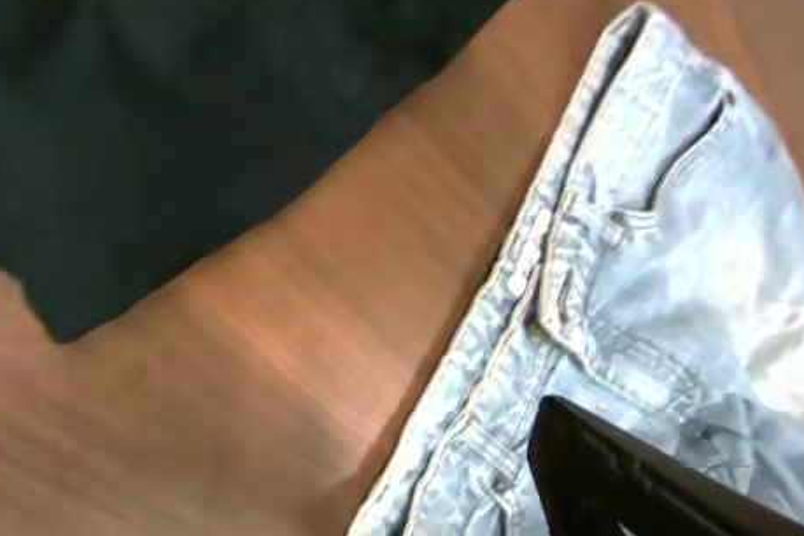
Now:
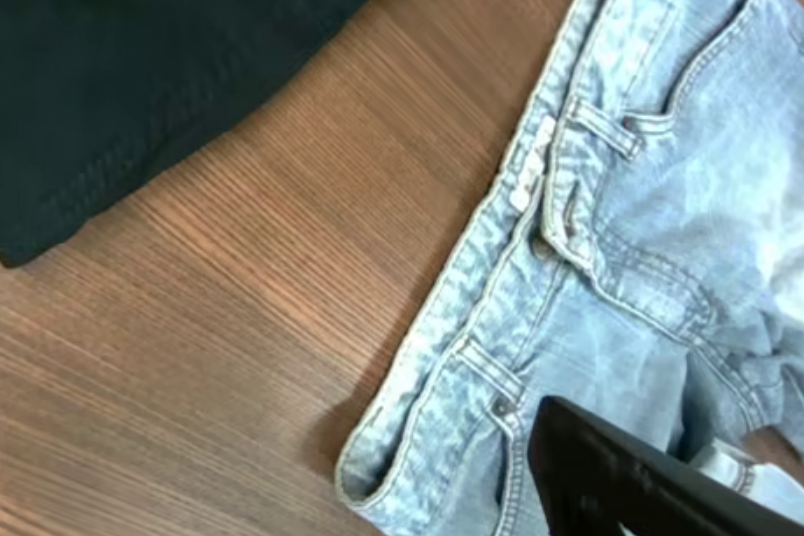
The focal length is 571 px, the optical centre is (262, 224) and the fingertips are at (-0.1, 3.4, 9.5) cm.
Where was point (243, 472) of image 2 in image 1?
out of view
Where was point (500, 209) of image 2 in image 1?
[499, 294]
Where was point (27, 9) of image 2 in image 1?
[102, 116]
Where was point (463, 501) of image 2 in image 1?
out of view
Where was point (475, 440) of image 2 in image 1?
[475, 517]
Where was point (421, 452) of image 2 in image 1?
[426, 531]
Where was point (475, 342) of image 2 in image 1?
[476, 422]
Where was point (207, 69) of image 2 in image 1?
[251, 168]
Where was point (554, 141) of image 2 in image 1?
[550, 232]
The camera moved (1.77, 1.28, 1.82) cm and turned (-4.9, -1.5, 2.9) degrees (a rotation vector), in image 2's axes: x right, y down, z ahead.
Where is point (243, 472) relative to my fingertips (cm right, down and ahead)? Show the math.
Match in image 1: out of view, so can't triangulate
Depth by eye ≈ 25.6 cm
Right of the camera = (x − centre x) × depth ÷ focal length = (243 − 262) × 25.6 ÷ 571 = -0.9 cm
Down from the camera = (y − centre y) × depth ÷ focal length = (472 − 224) × 25.6 ÷ 571 = 11.1 cm
From the fingertips = (right, down, depth) − fingertips = (-0.9, 11.1, 25.6) − (-0.1, 3.4, 9.5) = (-0.8, 7.7, 16.1) cm
Between the fingers? no
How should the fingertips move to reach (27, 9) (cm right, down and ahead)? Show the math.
Match in image 1: (102, 116)
Lens distortion: small
Without the rotation = (102, 116) rotated by (4.9, 1.5, -2.9) degrees = (109, 73)
Parallax in x = 109 − 27 = 82 px
Pixels from centre = 109 − 262 = -153 px
Depth = (focal length × move right − pixels from centre × move ahead) ÷ parallax = (571 × 1.77 − (-153) × 1.82) ÷ 82 = (1010.67 − (-278.46)) ÷ 82 = 1289.13 ÷ 82 = 15.7 cm
Right of the camera = (x − centre x) × depth ÷ focal length = (27 − 262) × 15.7 ÷ 571 = -6.5 cm
Down from the camera = (y − centre y) × depth ÷ focal length = (9 − 224) × 15.7 ÷ 571 = -5.9 cm
From the fingertips = (right, down, depth) − fingertips = (-6.5, -5.9, 15.7) − (-0.1, 3.4, 9.5) = (-6.4, -9.3, 6.2) cm
Between the fingers? no
